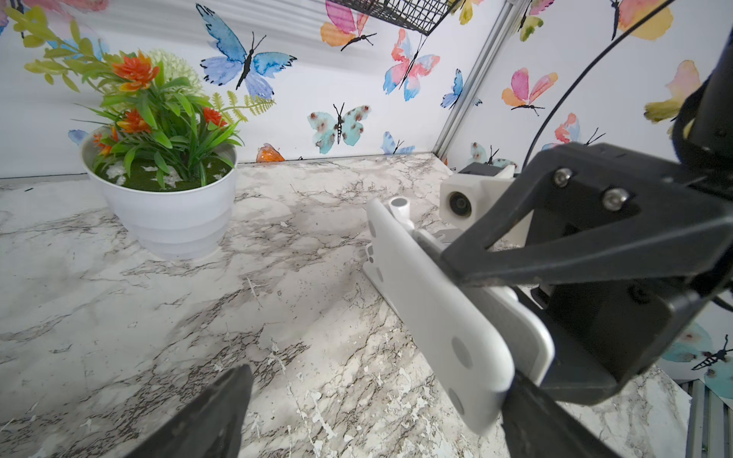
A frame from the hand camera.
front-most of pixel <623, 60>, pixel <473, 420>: Pixel <473, 420>
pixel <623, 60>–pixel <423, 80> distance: 37 centimetres
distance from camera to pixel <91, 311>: 26 centimetres
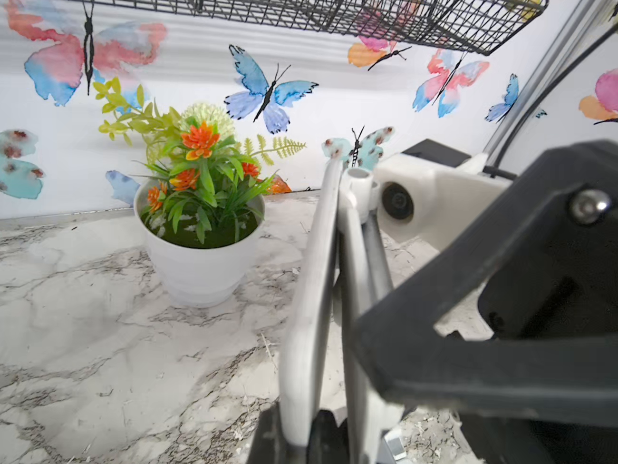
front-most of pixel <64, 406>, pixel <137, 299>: Pixel <64, 406>
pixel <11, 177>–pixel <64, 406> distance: 28 centimetres
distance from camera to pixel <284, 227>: 50 centimetres
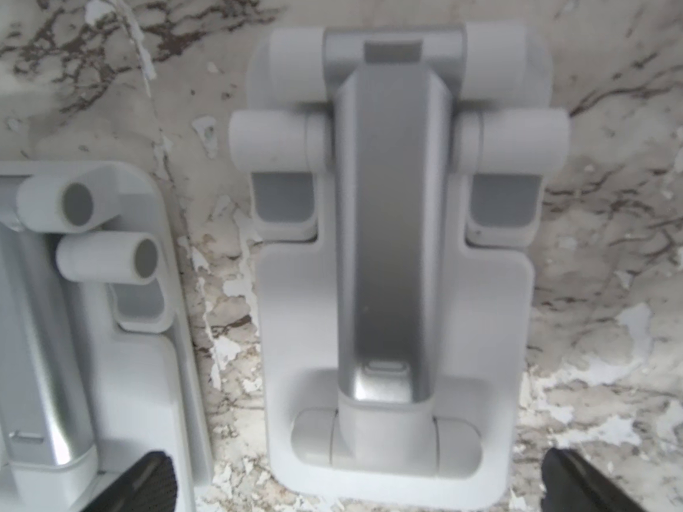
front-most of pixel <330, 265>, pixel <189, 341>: Pixel <330, 265>
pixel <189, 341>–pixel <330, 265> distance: 6 centimetres
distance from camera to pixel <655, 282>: 10 centimetres
